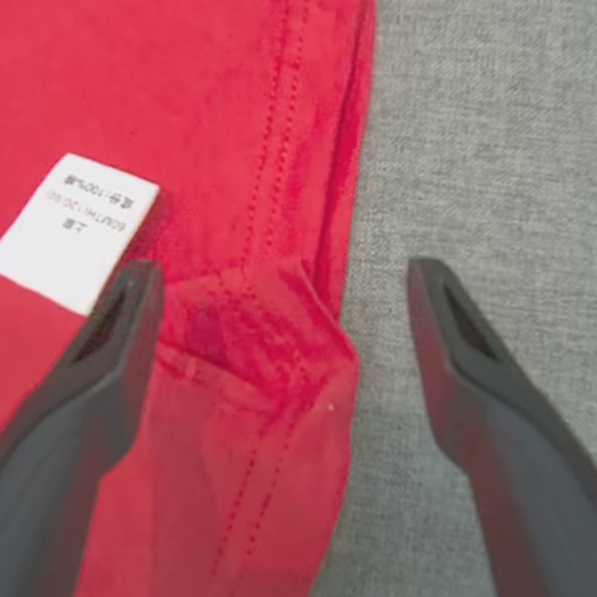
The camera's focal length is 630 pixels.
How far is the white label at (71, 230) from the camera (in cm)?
13.8
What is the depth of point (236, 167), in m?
0.14
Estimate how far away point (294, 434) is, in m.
0.13
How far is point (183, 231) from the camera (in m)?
0.14
